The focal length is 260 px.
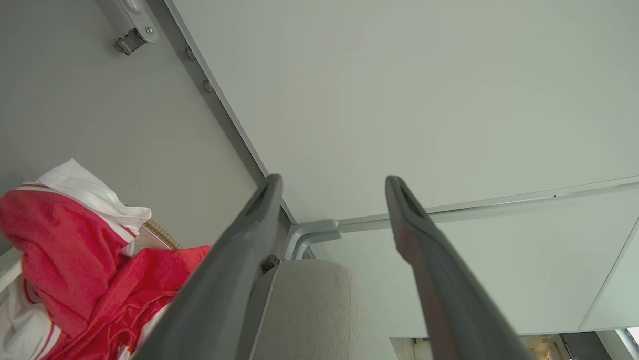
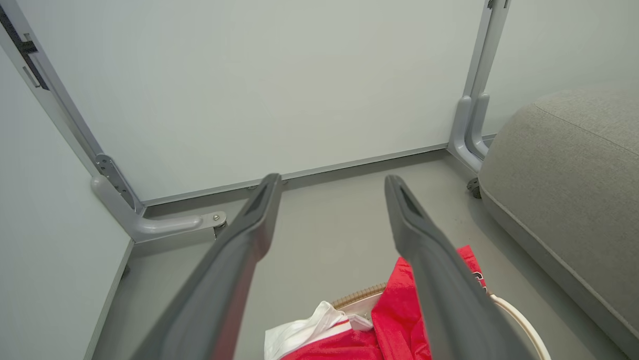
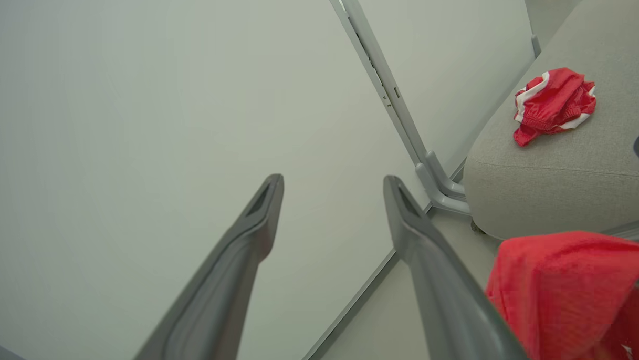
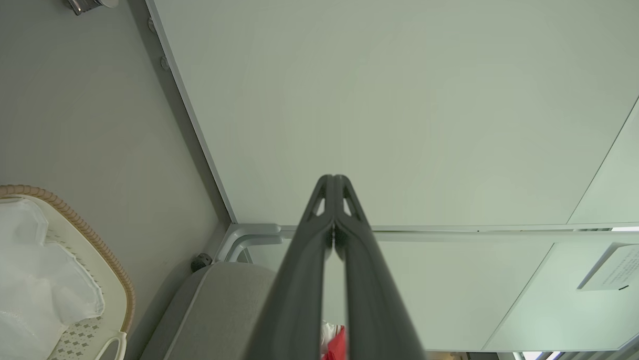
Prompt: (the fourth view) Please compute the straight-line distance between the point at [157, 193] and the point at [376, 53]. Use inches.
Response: 26.0 inches

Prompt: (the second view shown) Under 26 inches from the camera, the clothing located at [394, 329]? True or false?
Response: True

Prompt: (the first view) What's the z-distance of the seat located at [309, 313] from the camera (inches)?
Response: 24.5 inches

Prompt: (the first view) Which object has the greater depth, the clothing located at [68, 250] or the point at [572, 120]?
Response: The point at [572, 120]

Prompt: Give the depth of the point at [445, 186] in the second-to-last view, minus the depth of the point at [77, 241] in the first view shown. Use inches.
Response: 25.7 inches

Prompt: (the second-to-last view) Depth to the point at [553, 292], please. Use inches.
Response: 6.1 inches

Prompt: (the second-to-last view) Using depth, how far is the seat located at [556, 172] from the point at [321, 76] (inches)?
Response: 21.8 inches

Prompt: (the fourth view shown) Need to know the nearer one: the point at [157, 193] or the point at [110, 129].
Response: The point at [110, 129]

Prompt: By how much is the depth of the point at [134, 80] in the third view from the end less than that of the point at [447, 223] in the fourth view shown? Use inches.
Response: 13.4 inches

